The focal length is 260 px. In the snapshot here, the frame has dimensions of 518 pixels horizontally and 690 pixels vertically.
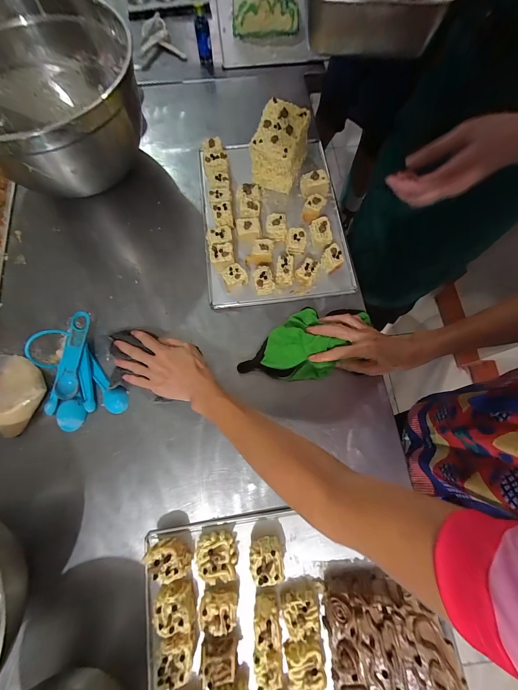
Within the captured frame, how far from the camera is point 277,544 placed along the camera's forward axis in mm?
319

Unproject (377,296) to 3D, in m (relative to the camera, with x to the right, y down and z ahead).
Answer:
(0.328, -0.133, 0.735)

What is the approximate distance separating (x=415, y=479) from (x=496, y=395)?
32.1 centimetres

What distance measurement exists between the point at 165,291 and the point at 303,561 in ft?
1.49

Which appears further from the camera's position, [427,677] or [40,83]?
[40,83]

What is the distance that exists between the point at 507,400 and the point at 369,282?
1.382ft

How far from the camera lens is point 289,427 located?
0.39m

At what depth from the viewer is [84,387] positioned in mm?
395

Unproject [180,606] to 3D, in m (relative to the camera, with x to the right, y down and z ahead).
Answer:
(-0.091, 0.304, 0.293)

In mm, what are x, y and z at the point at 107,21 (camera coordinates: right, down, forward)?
(-230, -489, 419)

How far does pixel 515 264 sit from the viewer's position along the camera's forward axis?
3.181ft

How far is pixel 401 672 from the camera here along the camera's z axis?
26.2 cm

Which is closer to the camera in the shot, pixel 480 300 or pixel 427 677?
pixel 427 677

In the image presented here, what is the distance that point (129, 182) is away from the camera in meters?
0.51

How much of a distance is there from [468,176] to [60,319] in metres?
0.63

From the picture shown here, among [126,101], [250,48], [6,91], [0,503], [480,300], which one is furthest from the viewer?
[480,300]

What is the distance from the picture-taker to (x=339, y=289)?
1.491 ft

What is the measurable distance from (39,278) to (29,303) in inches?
1.74

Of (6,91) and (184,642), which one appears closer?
(184,642)

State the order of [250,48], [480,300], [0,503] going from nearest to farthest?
[0,503] → [250,48] → [480,300]

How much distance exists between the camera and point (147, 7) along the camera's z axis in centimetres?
69.1

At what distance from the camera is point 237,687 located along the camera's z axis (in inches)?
11.02

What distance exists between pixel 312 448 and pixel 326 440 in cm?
12.8
